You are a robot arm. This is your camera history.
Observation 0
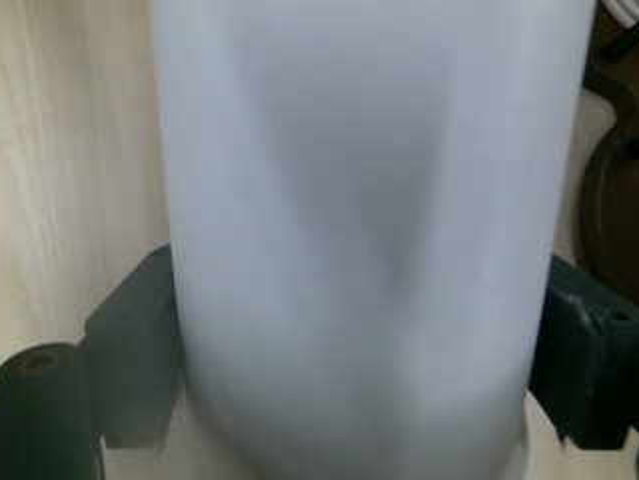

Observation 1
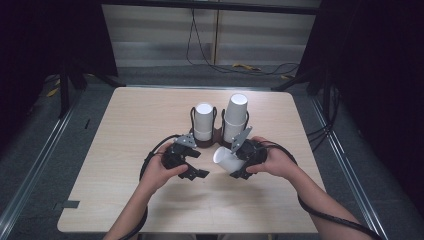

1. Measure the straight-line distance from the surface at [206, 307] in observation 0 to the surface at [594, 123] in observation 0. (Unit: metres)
0.17
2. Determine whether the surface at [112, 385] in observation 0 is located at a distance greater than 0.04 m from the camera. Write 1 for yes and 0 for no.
1
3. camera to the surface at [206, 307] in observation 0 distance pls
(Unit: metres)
0.06
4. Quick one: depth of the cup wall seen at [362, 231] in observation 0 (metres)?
0.05
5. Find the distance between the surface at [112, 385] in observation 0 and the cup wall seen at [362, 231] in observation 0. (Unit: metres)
0.04
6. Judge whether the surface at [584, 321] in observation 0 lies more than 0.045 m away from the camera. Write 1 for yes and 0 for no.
1
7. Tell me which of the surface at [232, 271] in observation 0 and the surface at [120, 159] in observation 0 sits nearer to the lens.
surface at [232, 271] in observation 0
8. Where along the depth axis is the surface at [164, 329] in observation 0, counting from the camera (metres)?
0.07
